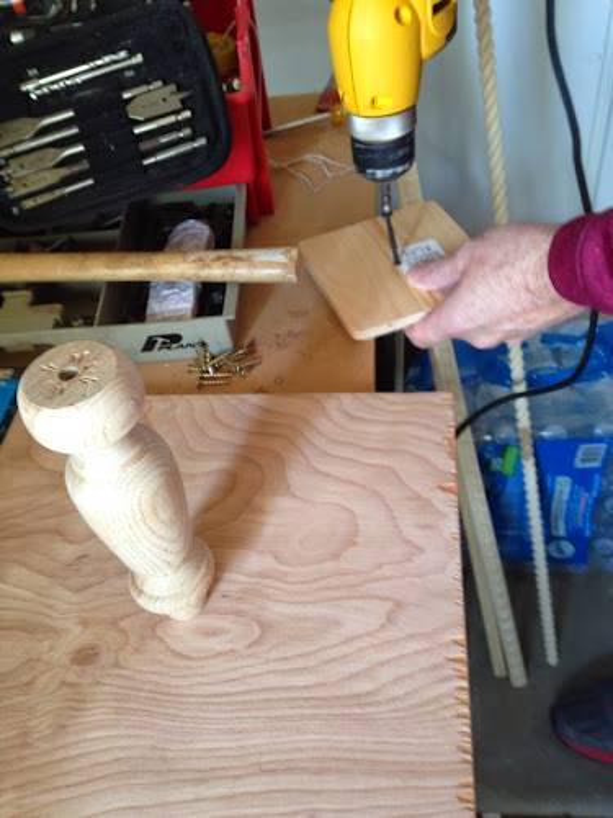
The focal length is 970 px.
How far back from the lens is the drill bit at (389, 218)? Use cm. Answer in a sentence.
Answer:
From the viewpoint of this photo, the drill bit at (389, 218) is 96.9 cm away.
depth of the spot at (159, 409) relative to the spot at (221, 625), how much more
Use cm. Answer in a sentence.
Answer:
Compared with the spot at (221, 625), the spot at (159, 409) is farther from the lens by 12.8 cm.
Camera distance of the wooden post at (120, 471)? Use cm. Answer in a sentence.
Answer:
The image puts the wooden post at (120, 471) at a depth of 67.8 cm.
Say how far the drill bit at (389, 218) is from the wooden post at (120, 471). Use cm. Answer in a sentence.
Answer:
The estimated distance from the wooden post at (120, 471) to the drill bit at (389, 218) is 43.1 cm.
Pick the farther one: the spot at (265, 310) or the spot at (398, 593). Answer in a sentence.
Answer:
Between the spot at (398, 593) and the spot at (265, 310), the one that lies farther from the camera is the spot at (265, 310).
